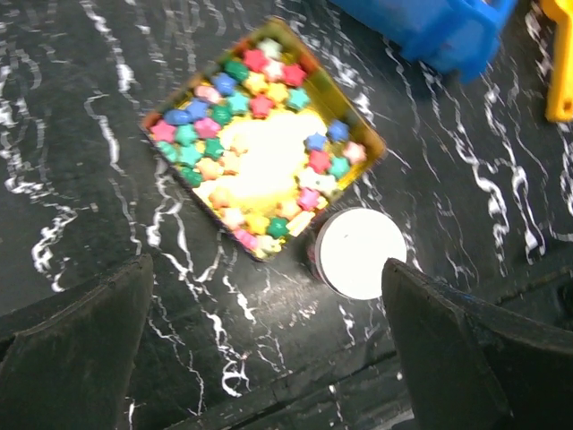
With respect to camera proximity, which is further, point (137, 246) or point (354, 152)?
point (354, 152)

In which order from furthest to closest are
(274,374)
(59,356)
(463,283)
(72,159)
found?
1. (463,283)
2. (274,374)
3. (72,159)
4. (59,356)

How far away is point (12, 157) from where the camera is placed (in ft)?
1.176

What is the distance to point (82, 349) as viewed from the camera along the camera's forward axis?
0.092m

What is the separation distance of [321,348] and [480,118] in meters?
0.319

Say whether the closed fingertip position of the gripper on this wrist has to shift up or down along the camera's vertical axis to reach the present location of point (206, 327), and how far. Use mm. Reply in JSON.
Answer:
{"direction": "down", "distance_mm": 95}

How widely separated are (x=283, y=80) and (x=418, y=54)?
0.491 feet

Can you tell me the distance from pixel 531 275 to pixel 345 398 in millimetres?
264

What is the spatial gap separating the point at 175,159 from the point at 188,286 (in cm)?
12.7

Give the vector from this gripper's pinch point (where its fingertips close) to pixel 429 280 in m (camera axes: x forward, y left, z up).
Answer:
(-0.034, -0.050, 0.000)

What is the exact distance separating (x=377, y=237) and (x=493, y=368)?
28.5cm

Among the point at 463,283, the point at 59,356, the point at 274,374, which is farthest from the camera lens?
the point at 463,283

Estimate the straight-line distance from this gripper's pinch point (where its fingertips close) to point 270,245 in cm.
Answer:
23.5

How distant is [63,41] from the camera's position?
0.371 m

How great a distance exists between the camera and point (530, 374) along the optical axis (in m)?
0.066

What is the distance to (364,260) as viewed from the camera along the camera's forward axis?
0.355m

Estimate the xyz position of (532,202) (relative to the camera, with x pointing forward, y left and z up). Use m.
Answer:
(0.467, -0.292, 0.014)

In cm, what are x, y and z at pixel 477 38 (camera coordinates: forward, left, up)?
(36.2, -17.6, 16.3)

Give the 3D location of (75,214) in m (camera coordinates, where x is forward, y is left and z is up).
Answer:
(0.368, 0.206, 0.000)

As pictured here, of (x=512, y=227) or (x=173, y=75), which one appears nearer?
(x=173, y=75)

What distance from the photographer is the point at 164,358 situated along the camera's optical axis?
0.380m

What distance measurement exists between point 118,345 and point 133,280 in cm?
2.2

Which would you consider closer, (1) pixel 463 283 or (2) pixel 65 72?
(2) pixel 65 72

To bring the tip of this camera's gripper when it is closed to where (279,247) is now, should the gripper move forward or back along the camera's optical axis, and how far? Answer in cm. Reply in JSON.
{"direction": "forward", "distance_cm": 23.8}

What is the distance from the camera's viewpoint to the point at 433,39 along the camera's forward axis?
1.262 feet

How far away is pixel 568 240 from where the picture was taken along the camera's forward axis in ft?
1.561

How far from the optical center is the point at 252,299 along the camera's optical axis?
1.309 ft
